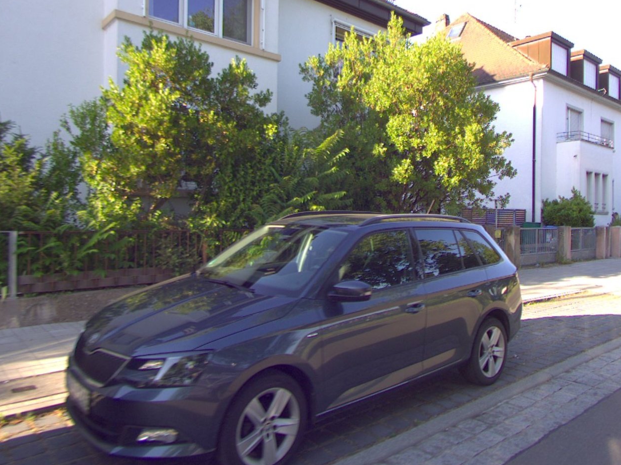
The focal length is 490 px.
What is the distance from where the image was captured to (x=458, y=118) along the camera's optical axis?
31.6ft

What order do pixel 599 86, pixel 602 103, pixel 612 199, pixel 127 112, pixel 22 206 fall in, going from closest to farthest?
pixel 22 206
pixel 127 112
pixel 612 199
pixel 602 103
pixel 599 86

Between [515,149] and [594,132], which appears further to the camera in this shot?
[594,132]

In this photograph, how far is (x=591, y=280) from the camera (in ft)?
36.7

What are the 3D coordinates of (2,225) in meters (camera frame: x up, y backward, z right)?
(0.09, -6.01, -3.75)

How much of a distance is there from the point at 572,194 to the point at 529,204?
1.95 m

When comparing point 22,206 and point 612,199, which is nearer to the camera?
point 22,206

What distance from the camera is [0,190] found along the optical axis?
241 inches

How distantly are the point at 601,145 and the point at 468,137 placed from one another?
54.5 ft

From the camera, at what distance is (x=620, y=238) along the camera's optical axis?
61.8 feet

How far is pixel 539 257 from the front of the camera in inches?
581

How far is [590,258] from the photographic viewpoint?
16503 millimetres

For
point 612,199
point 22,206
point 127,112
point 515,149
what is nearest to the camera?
point 22,206

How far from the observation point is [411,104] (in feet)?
34.3

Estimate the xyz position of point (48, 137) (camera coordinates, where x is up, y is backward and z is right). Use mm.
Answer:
(1607, -8535, -4555)

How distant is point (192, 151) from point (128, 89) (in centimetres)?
127

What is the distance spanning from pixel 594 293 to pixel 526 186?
12818mm

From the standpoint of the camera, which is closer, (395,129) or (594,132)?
(395,129)

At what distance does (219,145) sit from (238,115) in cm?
88

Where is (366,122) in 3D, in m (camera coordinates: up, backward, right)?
(2.17, -9.98, 1.15)

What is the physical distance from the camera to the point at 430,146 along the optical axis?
9253 mm

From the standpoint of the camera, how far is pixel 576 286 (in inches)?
402

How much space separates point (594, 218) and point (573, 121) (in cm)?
549
